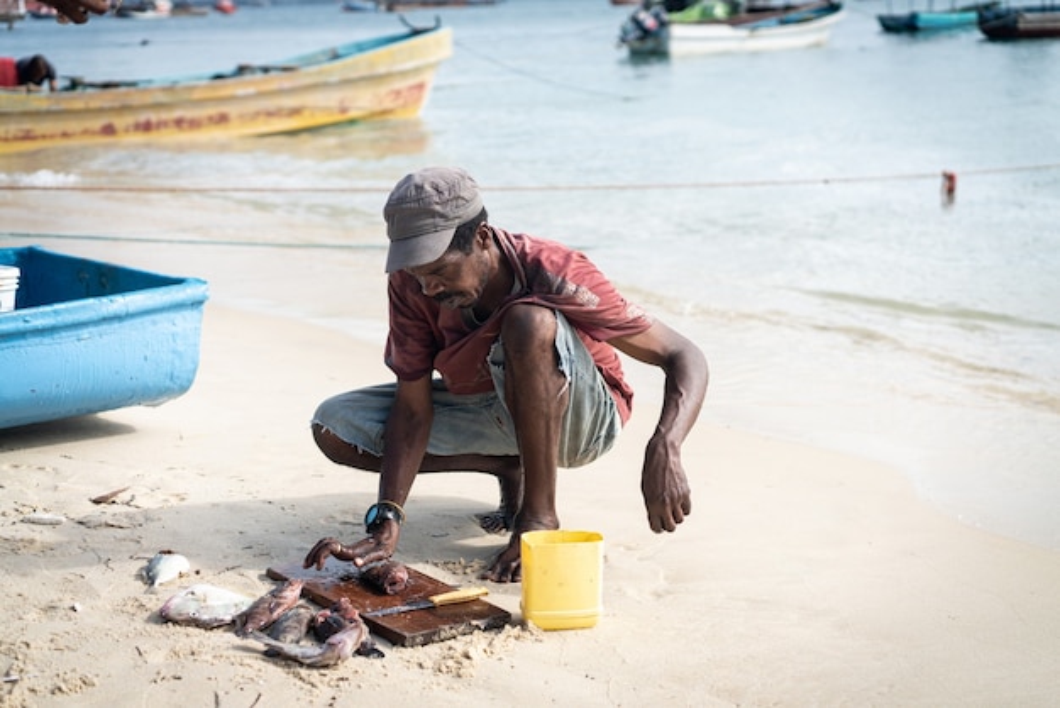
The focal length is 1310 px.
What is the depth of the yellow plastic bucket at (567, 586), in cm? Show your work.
Opposite edges: (561, 529), (561, 630)
True span ≈ 22.0 cm
Span in pixels = 630 − 529 = 101 px
Depth = focal length × true span ÷ span in pixels = 1310 × 22.0 ÷ 101 = 285.3 cm
